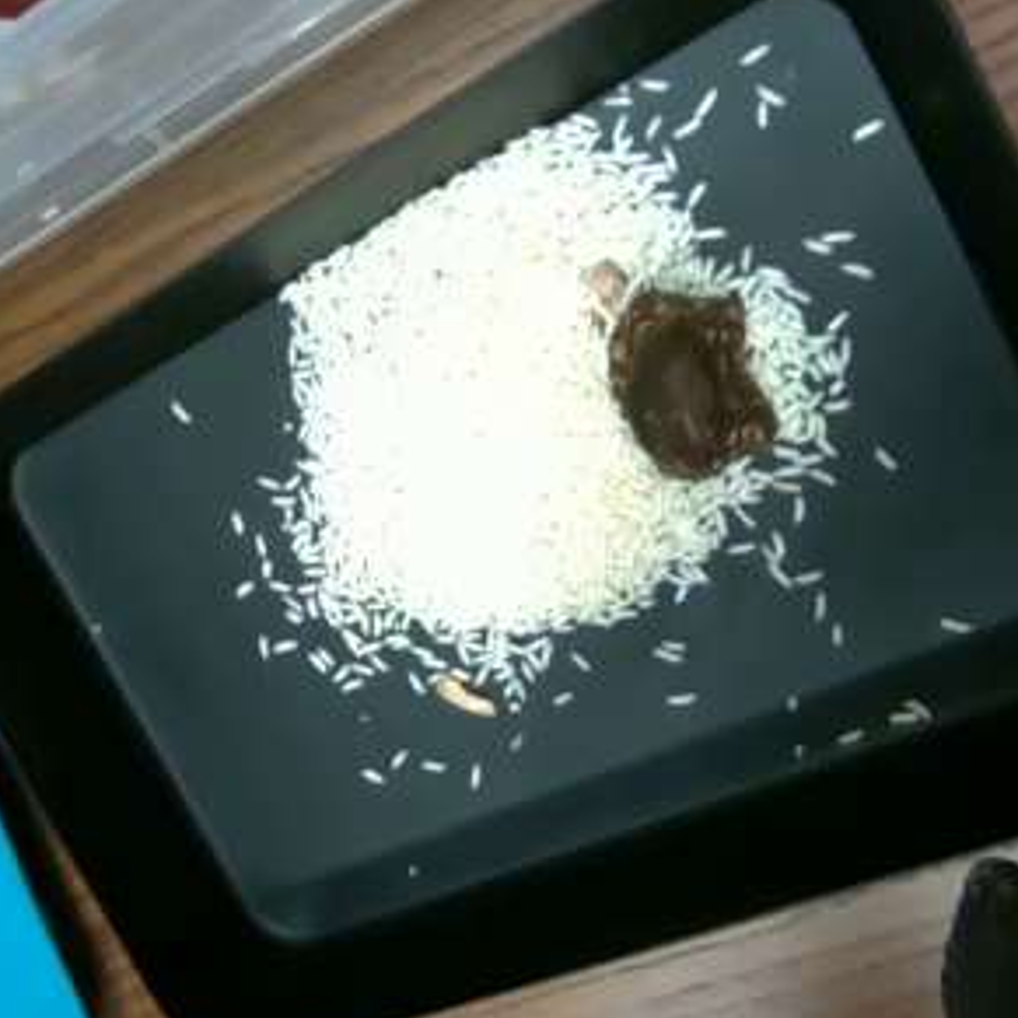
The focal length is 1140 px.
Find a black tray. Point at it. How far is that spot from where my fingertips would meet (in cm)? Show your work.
Where the fingertips would meet: pixel (397, 920), depth ≈ 9.5 cm
Black tray: pixel (327, 904), depth ≈ 33.1 cm
Ahead = object depth - fingertip depth = 33.1 - 9.5 = 23.6 cm
Right of the fingertips ≈ -2.1 cm
Down from the fingertips ≈ 8.2 cm
Total distance = √(ahead² + right² + down²) = √(23.6² + (-2.1)² + 8.2²) = 25.1 cm
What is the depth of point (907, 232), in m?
0.24
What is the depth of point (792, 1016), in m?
0.29
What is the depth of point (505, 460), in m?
0.28
